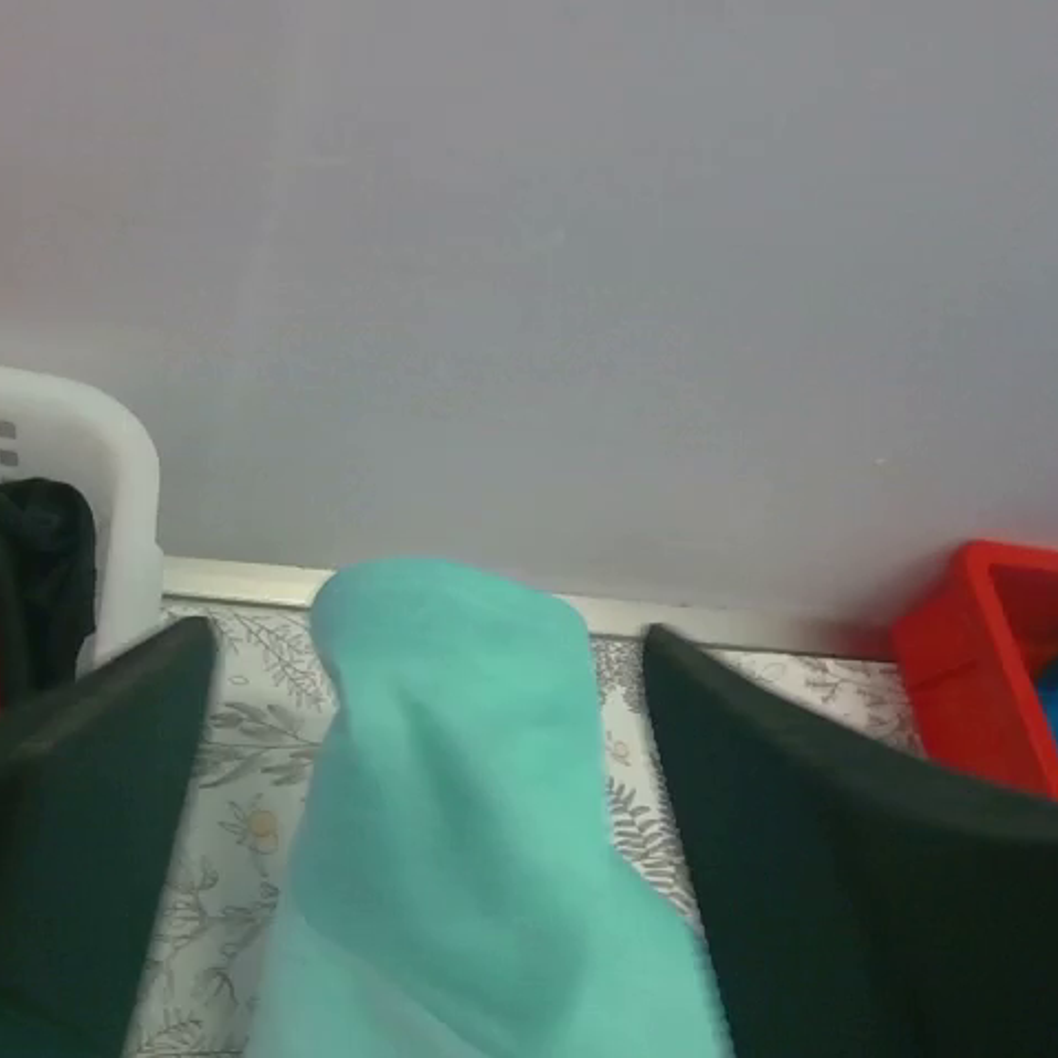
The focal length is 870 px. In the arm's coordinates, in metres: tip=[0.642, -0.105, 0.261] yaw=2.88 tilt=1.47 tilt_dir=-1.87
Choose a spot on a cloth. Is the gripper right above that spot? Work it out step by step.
Cloth: pixel (462, 915)
Going straight down, the gripper lands at: (368, 709)
Gap right in the image: about 0.024 m
Gap up in the image: about -0.036 m
Image right, in the arm's axes = (cos(yaw), sin(yaw)) = (cos(2.88), sin(2.88)) = (-0.966, 0.259)
Image up, in the arm's axes = (-sin(yaw), cos(yaw)) = (-0.259, -0.966)
Move = gap right * image right + gap up * image up = 0.024 * (-0.966, 0.259) + (-0.036) * (-0.259, -0.966) = (-0.014, 0.041) m
New position = tip + move = (0.642, -0.105) + (-0.014, 0.041) = (0.628, -0.064) m
Length of the move = sqrt((-0.014)^2 + 0.041^2) = 0.043 m
Lined up (within 0.02 m)? 0.043 >= 0.02, so no
